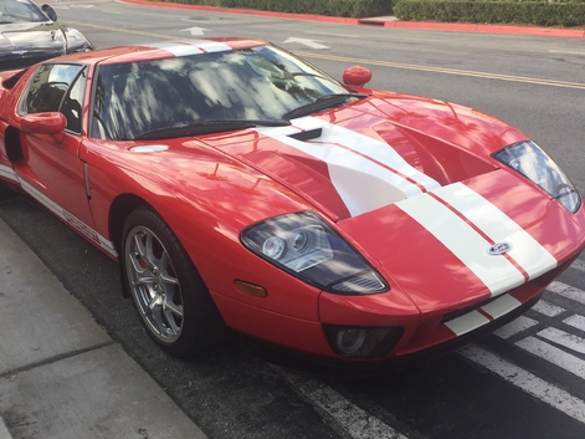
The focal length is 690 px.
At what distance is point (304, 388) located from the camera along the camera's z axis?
3030 millimetres

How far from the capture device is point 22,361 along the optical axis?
129 inches

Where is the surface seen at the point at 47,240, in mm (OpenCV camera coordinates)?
(-1703, 147, 4752)

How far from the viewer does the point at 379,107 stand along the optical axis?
4001 millimetres

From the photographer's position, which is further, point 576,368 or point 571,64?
point 571,64

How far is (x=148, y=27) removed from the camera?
70.9ft

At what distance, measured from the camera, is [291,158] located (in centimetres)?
321

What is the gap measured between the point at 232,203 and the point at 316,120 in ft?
3.68

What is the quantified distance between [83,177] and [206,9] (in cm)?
3024

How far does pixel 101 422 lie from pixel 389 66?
1035cm

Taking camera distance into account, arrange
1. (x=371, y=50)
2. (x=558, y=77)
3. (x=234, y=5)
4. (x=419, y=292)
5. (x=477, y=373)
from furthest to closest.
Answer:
1. (x=234, y=5)
2. (x=371, y=50)
3. (x=558, y=77)
4. (x=477, y=373)
5. (x=419, y=292)

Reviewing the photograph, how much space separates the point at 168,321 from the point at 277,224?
2.95 feet

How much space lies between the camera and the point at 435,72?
11.4 m

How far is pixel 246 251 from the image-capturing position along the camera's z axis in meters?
2.59

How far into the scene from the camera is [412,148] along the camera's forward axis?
3.40 m

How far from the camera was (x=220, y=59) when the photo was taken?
4045mm

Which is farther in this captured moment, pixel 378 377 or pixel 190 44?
pixel 190 44

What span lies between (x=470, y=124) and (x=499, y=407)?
1558 millimetres

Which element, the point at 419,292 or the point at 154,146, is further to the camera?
the point at 154,146

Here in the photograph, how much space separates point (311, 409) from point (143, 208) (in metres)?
1.15

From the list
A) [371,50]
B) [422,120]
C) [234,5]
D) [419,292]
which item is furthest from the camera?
[234,5]

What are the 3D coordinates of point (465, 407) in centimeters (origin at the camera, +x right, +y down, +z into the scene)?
(69, 76, 285)

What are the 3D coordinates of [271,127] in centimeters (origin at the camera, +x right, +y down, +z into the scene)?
(-11, -48, 360)
